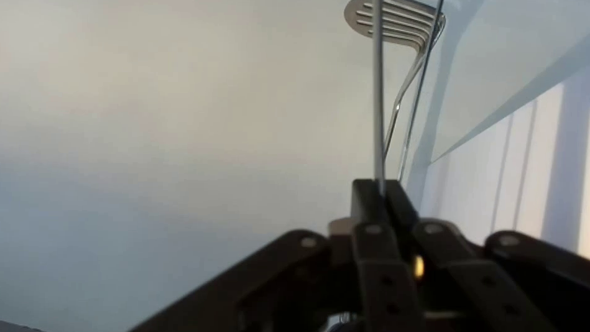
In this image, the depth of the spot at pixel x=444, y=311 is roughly 10.3 cm.
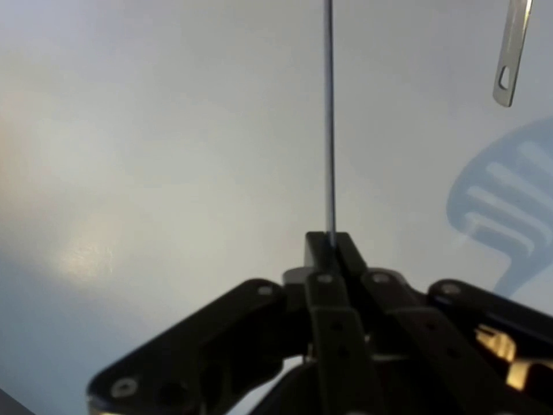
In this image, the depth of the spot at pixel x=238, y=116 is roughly 46.1 cm.
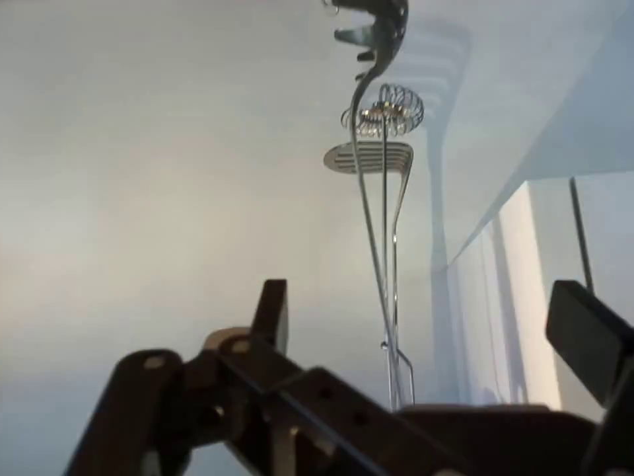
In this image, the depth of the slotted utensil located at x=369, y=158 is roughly 45.7 cm.
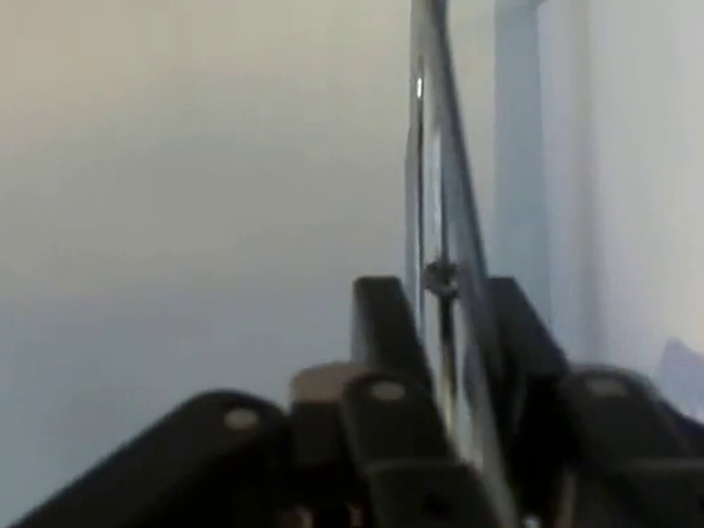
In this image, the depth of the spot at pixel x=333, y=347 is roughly 44.9 cm.
